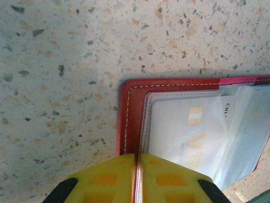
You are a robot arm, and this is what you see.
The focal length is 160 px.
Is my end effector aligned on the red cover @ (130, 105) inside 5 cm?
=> yes
